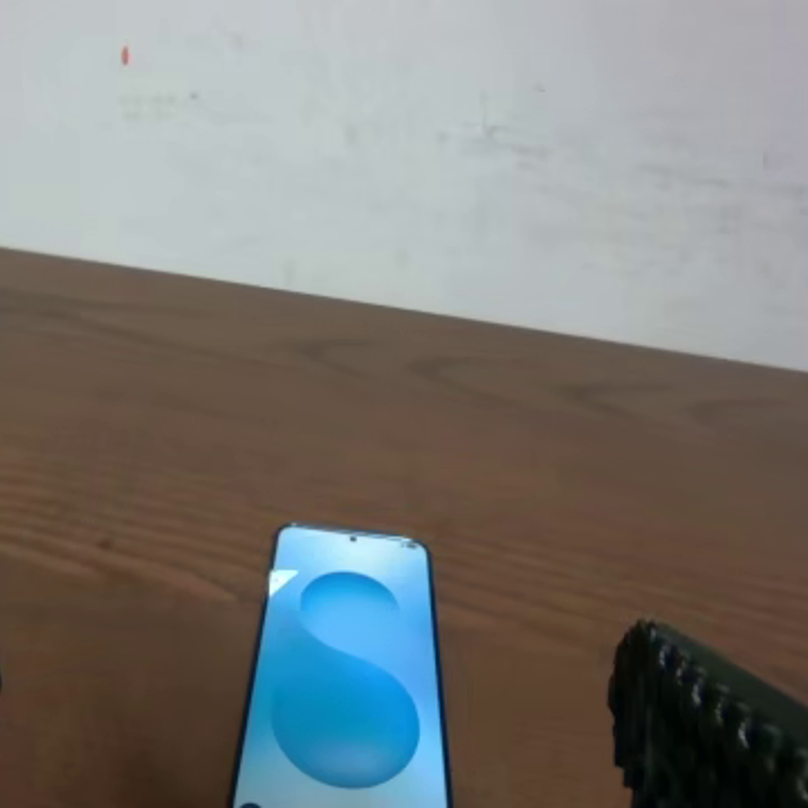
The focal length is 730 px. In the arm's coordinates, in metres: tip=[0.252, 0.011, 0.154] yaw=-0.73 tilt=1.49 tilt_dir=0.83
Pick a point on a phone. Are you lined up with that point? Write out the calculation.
Phone: at (342, 685)
Spot straight below the gripper: below the image
Gap right in the image ≈ 0.035 m
Gap up in the image ≈ 0.121 m
Image right, in the arm's axes = (cos(yaw), sin(yaw)) = (cos(-0.73), sin(-0.73)) = (0.745, -0.667)
Image up, in the arm's axes = (-sin(yaw), cos(yaw)) = (0.667, 0.745)
Move = gap right × image right + gap up × image up = 0.035 × (0.745, -0.667) + 0.121 × (0.667, 0.745) = (0.107, 0.067) m
Target = tip + move = (0.252, 0.011) + (0.107, 0.067) = (0.359, 0.078) m
Length of the move = √(0.107² + 0.067²) = 0.126 m
Lined up (within 0.02 m)? 0.126 ≥ 0.02, so no
